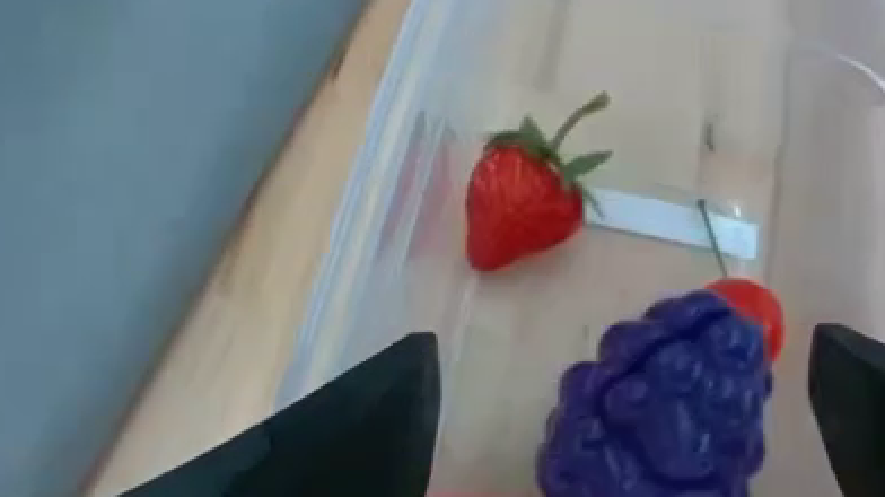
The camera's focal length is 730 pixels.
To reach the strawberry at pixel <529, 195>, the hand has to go left.
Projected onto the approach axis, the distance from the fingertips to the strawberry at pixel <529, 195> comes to 8 cm.
